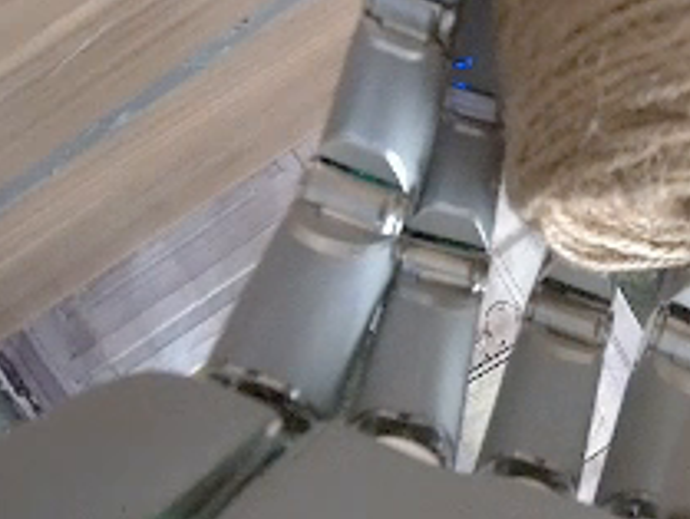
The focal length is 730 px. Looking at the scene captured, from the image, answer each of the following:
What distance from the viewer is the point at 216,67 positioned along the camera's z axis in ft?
1.230

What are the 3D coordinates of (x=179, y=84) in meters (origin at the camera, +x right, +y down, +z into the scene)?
(-0.065, -0.071, 0.372)

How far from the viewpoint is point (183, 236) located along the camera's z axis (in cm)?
66.9

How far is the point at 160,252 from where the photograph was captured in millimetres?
677

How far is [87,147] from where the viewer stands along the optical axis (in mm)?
389

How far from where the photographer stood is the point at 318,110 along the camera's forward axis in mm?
542

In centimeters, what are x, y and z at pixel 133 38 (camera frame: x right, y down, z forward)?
(-6.8, -7.2, 30.7)

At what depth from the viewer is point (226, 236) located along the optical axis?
2.156 feet

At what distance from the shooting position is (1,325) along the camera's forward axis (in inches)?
26.12

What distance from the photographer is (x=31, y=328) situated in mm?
727

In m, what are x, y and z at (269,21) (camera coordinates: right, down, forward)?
(-0.027, -0.094, 0.352)

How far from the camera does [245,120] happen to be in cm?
47.8
